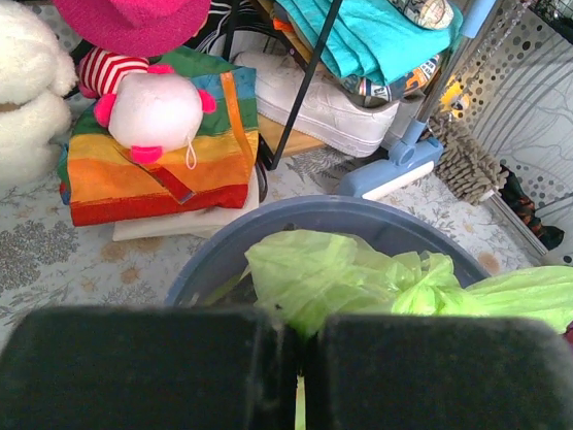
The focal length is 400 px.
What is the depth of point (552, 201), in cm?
77.1
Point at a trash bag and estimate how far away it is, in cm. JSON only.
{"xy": [311, 275], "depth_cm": 9.8}
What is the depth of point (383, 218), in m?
0.276
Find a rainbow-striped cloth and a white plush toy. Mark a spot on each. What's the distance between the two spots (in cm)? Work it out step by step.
Rainbow-striped cloth: pixel (105, 189), depth ≈ 48.2 cm
White plush toy: pixel (25, 72), depth ≈ 41.5 cm
Gap across the image ≈ 13.2 cm
Depth gap = 48.2 − 41.5 = 6.7 cm
Straight-line distance = √(gap across the image² + depth gap²) = √(13.2² + 6.7²) = 14.8 cm
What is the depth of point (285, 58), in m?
0.651
